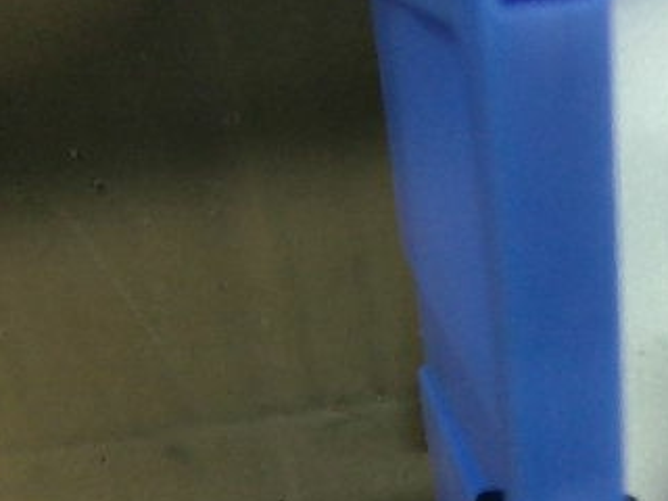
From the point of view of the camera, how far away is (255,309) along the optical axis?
0.279 m

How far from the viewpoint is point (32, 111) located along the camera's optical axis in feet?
0.859

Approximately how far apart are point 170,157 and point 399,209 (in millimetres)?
62

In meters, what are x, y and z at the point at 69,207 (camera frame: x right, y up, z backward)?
(-0.070, 0.011, -0.271)

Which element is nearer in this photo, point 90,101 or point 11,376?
point 90,101

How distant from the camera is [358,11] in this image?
0.249 metres

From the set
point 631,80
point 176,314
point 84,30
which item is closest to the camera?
point 631,80

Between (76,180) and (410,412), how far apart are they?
0.114 metres

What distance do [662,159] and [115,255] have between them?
0.149 meters

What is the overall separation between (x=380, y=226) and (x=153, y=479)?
104 millimetres

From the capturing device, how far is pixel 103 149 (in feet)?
0.868

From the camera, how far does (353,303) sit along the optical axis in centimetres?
27.8

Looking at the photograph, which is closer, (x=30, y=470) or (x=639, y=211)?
(x=639, y=211)

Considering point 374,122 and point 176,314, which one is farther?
point 176,314

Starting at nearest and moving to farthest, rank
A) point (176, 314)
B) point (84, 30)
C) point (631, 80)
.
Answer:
point (631, 80), point (84, 30), point (176, 314)

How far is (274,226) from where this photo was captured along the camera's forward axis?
0.271 meters

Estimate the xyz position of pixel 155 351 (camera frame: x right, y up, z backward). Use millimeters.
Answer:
(-50, -29, -284)

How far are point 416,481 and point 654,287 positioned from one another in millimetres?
98

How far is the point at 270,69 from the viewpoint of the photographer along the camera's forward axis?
25.5cm

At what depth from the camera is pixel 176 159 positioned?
26.5 cm

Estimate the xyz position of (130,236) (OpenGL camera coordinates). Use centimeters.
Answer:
(-5.5, 0.4, -27.3)

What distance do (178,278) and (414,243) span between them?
0.067 metres

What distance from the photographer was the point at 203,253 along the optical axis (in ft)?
0.899
